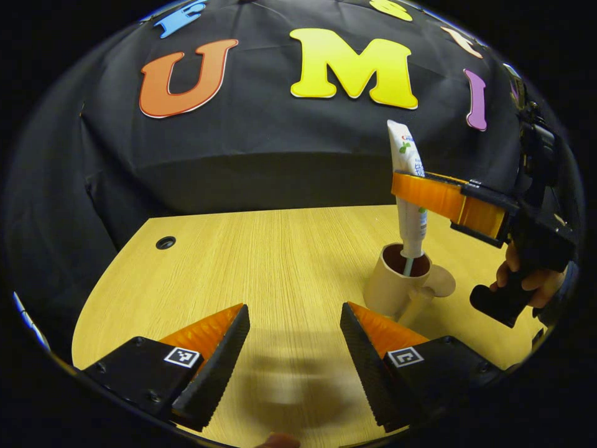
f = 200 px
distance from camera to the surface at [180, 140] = 15.5in.
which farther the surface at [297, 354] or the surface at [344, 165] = The surface at [344, 165].
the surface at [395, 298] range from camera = 9.1in.
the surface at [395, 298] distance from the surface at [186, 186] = 21.6in.
